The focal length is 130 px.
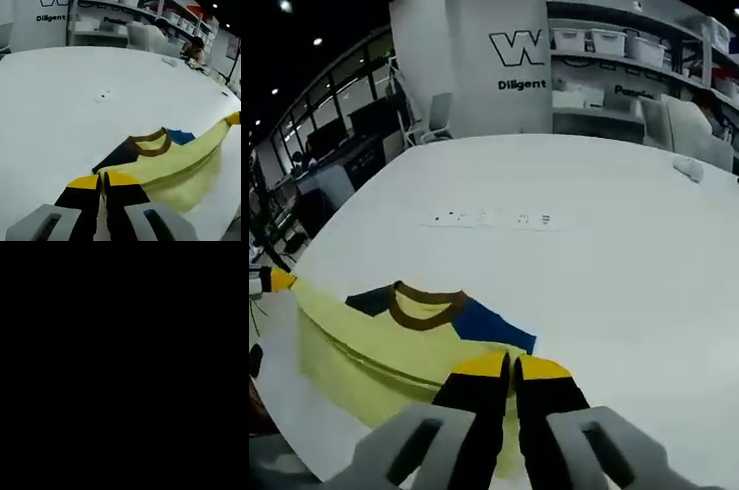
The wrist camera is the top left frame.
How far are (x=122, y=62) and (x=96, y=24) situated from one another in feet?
5.619

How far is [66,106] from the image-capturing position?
33.4 cm

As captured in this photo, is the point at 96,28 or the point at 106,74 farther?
the point at 96,28

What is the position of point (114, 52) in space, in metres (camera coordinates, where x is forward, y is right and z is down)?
(0.793, -0.024, -0.459)

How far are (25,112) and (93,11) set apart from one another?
2.490m

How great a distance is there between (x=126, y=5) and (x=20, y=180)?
7.510 feet

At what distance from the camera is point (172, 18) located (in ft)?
6.454

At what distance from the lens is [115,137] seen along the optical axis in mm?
306

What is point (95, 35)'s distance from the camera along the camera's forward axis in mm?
2001

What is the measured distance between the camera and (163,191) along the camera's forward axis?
199 millimetres

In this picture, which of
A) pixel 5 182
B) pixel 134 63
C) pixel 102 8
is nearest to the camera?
pixel 5 182

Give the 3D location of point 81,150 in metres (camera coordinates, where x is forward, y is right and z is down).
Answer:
(0.259, -0.080, 0.063)

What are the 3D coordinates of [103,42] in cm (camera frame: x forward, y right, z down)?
(218.1, -27.0, -150.8)

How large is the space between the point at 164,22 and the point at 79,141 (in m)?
1.979

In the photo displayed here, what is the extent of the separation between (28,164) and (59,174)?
6.8cm

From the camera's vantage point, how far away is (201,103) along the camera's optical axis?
0.585 metres

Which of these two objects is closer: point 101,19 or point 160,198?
point 160,198

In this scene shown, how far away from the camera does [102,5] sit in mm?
1724

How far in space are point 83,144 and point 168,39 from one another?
3133mm

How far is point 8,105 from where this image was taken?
0.274 meters

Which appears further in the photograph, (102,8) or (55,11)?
(102,8)

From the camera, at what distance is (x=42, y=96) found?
1.107ft

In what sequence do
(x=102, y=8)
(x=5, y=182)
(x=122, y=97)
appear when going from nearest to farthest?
(x=5, y=182) < (x=122, y=97) < (x=102, y=8)
